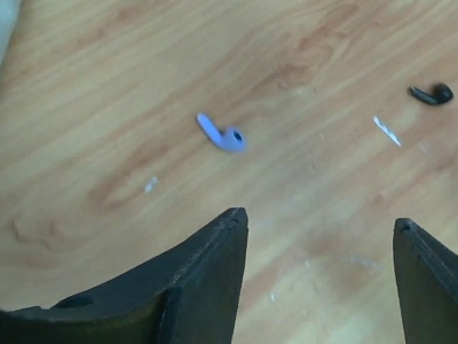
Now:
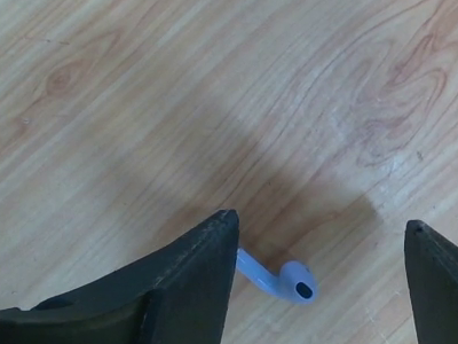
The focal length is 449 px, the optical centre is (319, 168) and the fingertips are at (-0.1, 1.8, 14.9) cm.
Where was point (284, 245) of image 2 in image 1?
[232, 123]
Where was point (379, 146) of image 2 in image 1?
[291, 79]
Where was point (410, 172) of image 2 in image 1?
[309, 98]
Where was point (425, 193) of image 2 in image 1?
[317, 111]
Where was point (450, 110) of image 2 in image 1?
[334, 68]
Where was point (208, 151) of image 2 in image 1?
[196, 63]
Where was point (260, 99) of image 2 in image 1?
[226, 42]
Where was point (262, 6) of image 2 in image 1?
out of view
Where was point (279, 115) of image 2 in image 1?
[237, 52]
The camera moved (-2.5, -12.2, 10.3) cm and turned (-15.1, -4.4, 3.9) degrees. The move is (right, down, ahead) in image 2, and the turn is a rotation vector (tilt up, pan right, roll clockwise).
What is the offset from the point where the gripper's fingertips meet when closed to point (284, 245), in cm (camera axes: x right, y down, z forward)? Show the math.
In image 1: (232, 123)
Lens distortion: small
With the camera's turn undone = (232, 123) rotated by (15.1, 4.4, -3.9) degrees = (256, 4)
Parallax in y = 4 - 245 = -241 px
Pixels from centre = 4 - 168 = -164 px
Depth = (focal length * move down - pixels from centre * move ahead) / parallax = (449 * (-12.2) - (-164) * 10.3) / (-241) = (-5477.8 - (-1689.2)) / (-241) = -3788.6 / (-241) = 15.7 cm
Right of the camera = (x - centre x) * depth / focal length = (284 - 319) * 15.7 / 449 = -1.2 cm
Down from the camera = (y - centre y) * depth / focal length = (245 - 168) * 15.7 / 449 = 2.7 cm
From the fingertips = (right, down, depth) - fingertips = (-1.2, 2.7, 15.7) - (-0.1, 1.8, 14.9) = (-1.1, 0.9, 0.8) cm
Between the fingers? maybe
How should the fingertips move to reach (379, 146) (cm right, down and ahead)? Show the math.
In image 1: (291, 79)
Lens distortion: small
With the camera's turn undone = (291, 79) rotated by (15.1, 4.4, -3.9) degrees = (314, -52)
Parallax in y = -52 - 146 = -198 px
Pixels from centre = -52 - 168 = -220 px
Depth = (focal length * move down - pixels from centre * move ahead) / parallax = (449 * (-12.2) - (-220) * 10.3) / (-198) = (-5477.8 - (-2266)) / (-198) = -3211.8 / (-198) = 16.2 cm
Right of the camera = (x - centre x) * depth / focal length = (379 - 319) * 16.2 / 449 = 2.2 cm
Down from the camera = (y - centre y) * depth / focal length = (146 - 168) * 16.2 / 449 = -0.8 cm
From the fingertips = (right, down, depth) - fingertips = (2.2, -0.8, 16.2) - (-0.1, 1.8, 14.9) = (2.3, -2.6, 1.3) cm
Between the fingers? no
